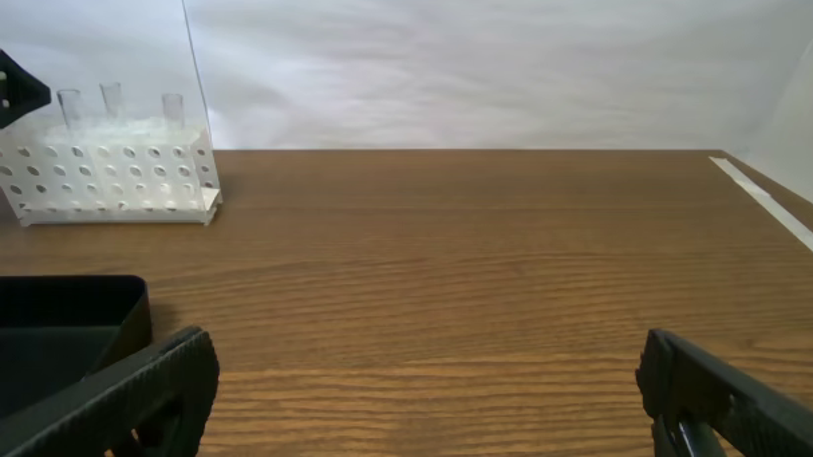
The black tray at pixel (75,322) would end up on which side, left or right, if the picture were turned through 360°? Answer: Left
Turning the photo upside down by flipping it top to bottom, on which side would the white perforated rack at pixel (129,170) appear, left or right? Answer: Left
